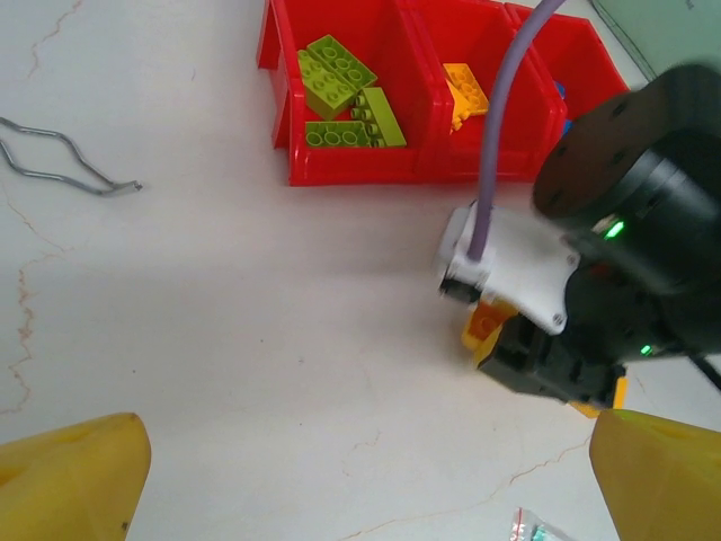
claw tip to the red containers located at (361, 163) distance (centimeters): 27.6
